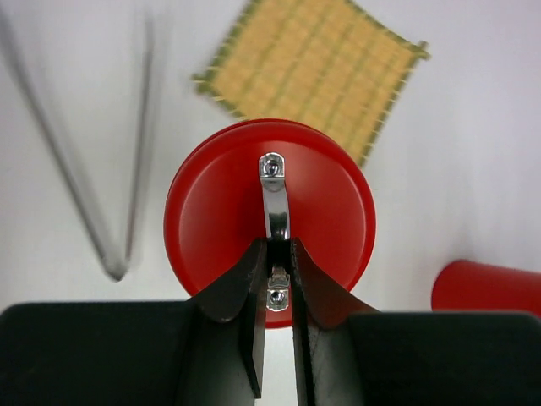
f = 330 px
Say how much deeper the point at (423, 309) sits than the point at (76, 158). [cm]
12.4 centimetres
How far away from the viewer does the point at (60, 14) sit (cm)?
31.5 centimetres
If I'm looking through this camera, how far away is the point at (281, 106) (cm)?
37.8 centimetres
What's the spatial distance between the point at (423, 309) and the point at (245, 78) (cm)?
37.3 centimetres
